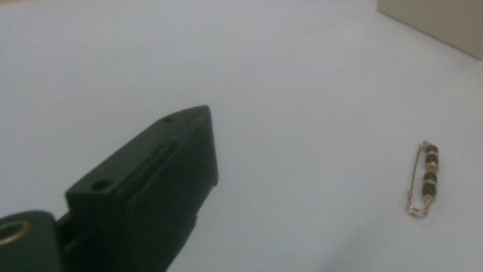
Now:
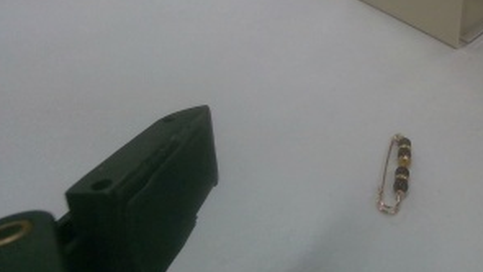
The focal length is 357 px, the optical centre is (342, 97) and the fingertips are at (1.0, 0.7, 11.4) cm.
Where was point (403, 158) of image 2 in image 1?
[431, 164]
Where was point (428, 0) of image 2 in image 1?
[452, 13]
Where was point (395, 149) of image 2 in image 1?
[423, 155]
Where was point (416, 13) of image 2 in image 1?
[441, 26]
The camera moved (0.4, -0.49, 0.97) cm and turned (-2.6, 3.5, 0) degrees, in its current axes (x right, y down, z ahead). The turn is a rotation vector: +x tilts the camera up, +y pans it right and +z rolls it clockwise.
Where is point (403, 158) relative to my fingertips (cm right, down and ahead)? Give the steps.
In image 1: (431, 164)
Lens distortion: small
Corrected for the turn = (431, 164) rotated by (2.6, -3.5, 0) degrees = (408, 147)
Shift in y = 147 - 158 = -11 px
Pixels from centre = 147 - 97 = 50 px
Depth = (focal length * move down - pixels from centre * move ahead) / shift = (357 * (-0.49) - 50 * 0.97) / (-11) = (-174.93 - 48.5) / (-11) = -223.43 / (-11) = 20.3 cm
Right of the camera = (x - centre x) * depth / focal length = (403 - 342) * 20.3 / 357 = 3.5 cm
Down from the camera = (y - centre y) * depth / focal length = (158 - 97) * 20.3 / 357 = 3.5 cm
From the fingertips = (right, down, depth) - fingertips = (3.5, 3.5, 20.3) - (1.0, 0.7, 11.4) = (2.5, 2.8, 8.9) cm
Between the fingers? no
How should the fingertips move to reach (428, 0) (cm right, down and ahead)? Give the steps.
In image 1: (452, 13)
Lens distortion: small
Corrected for the turn = (452, 13) rotated by (2.6, -3.5, 0) degrees = (430, -3)
Shift in y = -3 - 0 = -3 px, too small to triangulate
Estimated depth: about 30.9 cm
Right of the camera = (x - centre x) * depth / focal length = (428 - 342) * 30.9 / 357 = 7.4 cm
Down from the camera = (y - centre y) * depth / focal length = (0 - 97) * 30.9 / 357 = -8.4 cm
From the fingertips = (right, down, depth) - fingertips = (7.4, -8.4, 30.9) - (1.0, 0.7, 11.4) = (6.4, -9.1, 19.5) cm
Between the fingers? no
